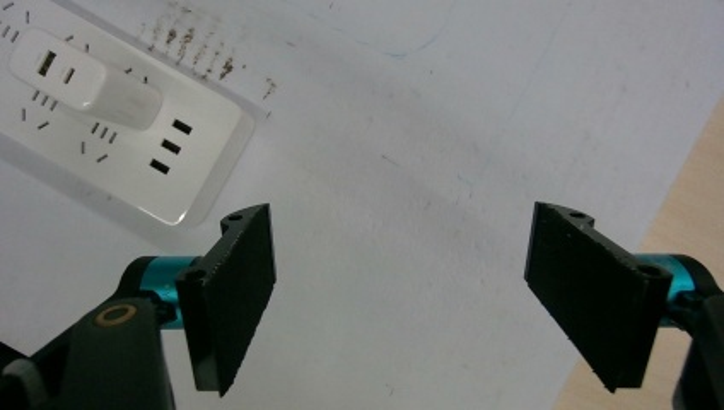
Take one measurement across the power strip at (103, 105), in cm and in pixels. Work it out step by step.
True span ≈ 8.5 cm
Opposite edges: (68, 169), (136, 48)
Span in the image = √((136 − 68)² + (169 − 48)²) = 139 px
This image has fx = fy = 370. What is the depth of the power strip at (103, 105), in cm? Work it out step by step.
Distance = focal length × true span ÷ span in the image = 370 × 8.5 ÷ 139 = 22.6 cm
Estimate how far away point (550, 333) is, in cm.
25.3
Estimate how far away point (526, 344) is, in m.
0.253
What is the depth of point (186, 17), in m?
0.258
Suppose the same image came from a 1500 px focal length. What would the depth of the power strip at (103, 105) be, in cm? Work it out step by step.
Distance = focal length × true span ÷ span in the image = 1500 × 8.5 ÷ 139 = 91.7 cm
